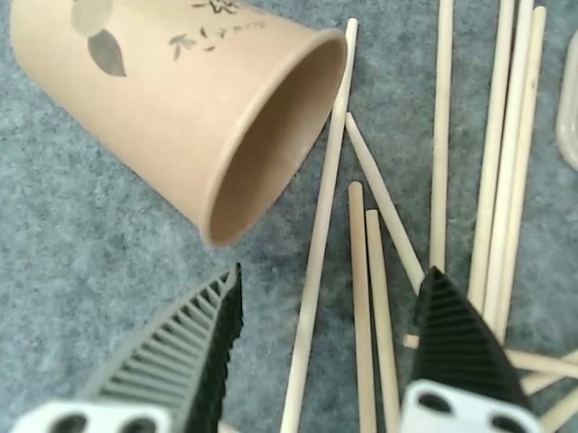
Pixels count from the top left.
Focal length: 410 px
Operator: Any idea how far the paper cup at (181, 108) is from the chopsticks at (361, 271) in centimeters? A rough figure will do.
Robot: 9
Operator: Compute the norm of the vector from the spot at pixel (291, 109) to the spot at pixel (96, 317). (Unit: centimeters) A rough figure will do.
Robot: 10
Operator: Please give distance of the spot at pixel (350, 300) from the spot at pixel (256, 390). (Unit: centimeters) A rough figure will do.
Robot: 5
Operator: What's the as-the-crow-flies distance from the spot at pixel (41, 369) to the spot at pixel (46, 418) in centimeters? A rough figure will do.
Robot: 10
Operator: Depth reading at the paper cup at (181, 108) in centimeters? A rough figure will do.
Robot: 9
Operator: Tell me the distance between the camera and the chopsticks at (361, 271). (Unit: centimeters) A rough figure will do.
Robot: 15
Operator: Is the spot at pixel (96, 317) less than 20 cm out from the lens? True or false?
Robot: True.
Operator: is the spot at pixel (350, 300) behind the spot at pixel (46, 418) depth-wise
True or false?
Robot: True.
